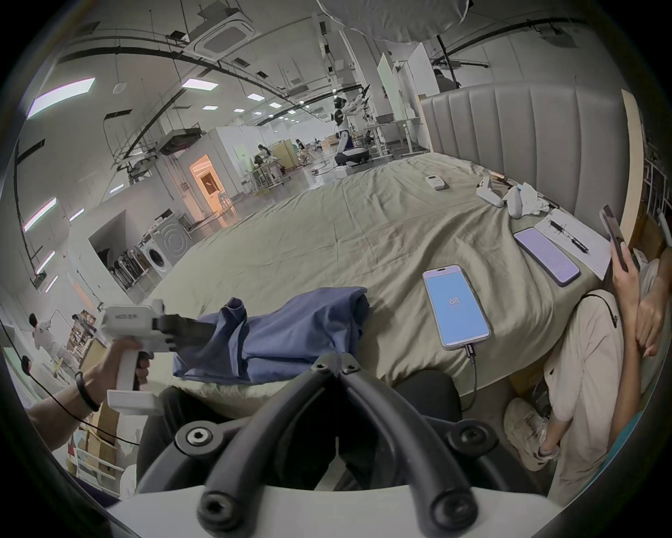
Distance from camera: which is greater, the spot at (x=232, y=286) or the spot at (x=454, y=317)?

The spot at (x=232, y=286).

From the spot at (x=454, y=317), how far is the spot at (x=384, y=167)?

99.8 cm.

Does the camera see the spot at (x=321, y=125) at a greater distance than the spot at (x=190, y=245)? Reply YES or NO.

YES.

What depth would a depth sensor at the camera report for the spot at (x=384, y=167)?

100.7 cm.

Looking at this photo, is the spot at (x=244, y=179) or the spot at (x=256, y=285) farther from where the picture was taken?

The spot at (x=244, y=179).

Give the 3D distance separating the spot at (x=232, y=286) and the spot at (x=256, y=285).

11.0 cm.

